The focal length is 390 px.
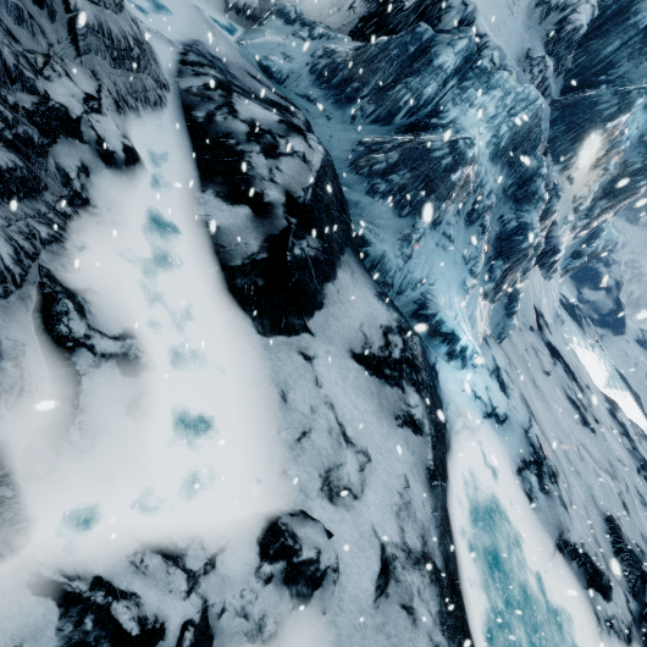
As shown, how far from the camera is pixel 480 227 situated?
12.7 meters

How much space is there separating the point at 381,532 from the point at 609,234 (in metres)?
33.9

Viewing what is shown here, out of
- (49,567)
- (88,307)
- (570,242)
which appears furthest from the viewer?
(570,242)

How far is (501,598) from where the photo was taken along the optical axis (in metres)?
7.80

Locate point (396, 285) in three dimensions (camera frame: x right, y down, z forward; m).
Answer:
(1.82, -0.96, 10.07)

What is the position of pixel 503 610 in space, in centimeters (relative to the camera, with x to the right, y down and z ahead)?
(350, 562, 767)

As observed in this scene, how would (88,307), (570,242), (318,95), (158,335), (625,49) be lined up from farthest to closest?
1. (570,242)
2. (625,49)
3. (318,95)
4. (158,335)
5. (88,307)

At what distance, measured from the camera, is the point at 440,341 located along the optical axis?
1042 centimetres

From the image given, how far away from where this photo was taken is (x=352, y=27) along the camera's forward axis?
13025 mm

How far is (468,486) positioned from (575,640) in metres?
4.28

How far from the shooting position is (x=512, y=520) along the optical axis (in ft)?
31.3

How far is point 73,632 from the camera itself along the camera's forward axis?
9.38 ft

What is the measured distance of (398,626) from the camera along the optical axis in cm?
493

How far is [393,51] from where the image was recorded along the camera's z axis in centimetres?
1185

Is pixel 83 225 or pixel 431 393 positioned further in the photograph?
pixel 431 393

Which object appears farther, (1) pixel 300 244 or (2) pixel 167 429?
(1) pixel 300 244

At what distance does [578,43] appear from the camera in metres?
21.5

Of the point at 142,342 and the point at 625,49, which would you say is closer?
the point at 142,342

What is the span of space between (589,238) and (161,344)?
32.3 m

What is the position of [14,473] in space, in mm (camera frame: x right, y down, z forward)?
(-2645, 1279, 3187)

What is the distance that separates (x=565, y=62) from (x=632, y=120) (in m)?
5.86

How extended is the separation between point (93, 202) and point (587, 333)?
47332mm

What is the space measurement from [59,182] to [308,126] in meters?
7.78
